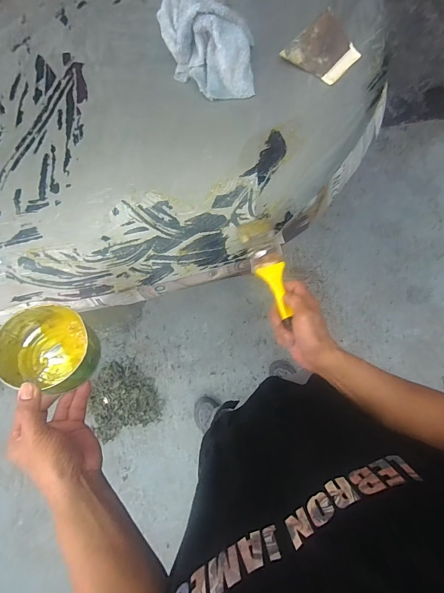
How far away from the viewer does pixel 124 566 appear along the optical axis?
0.35 m

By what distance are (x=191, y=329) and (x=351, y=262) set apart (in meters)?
0.79

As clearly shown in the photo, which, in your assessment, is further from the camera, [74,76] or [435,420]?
[74,76]

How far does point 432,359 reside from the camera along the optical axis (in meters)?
1.30

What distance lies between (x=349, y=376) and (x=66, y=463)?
1.146 ft

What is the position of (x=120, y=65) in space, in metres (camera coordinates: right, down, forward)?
(-0.177, -0.406, 0.552)

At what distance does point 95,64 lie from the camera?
561 mm

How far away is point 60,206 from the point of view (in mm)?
522

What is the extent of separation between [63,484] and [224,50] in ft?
2.06

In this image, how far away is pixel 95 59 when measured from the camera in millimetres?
562

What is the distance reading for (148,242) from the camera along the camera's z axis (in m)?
0.52

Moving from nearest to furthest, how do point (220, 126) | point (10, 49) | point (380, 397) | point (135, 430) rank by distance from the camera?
point (380, 397) → point (220, 126) → point (10, 49) → point (135, 430)

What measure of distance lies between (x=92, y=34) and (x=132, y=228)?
1.266ft

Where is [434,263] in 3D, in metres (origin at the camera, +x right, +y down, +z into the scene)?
(0.987, -0.152, 1.392)

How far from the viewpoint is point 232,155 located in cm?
50.8

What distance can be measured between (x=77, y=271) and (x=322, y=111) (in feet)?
1.63

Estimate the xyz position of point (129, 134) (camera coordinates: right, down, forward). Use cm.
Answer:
(-15.1, -26.9, 52.4)

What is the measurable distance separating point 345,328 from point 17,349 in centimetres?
126.9

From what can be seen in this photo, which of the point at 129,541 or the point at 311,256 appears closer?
the point at 129,541

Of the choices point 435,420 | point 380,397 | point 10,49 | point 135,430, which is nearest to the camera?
point 435,420

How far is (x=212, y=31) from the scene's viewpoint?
1.561 ft

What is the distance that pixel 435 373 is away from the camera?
4.242 feet

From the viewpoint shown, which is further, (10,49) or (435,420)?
(10,49)
